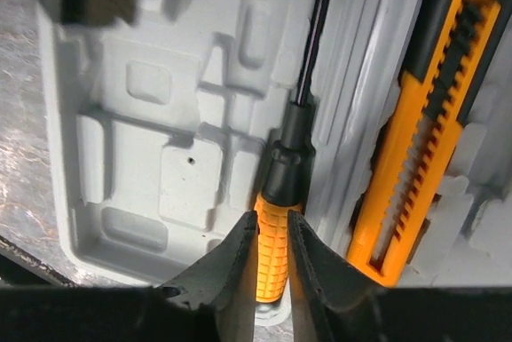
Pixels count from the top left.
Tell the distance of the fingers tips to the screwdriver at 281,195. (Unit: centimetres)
That's about 1.1 centimetres.
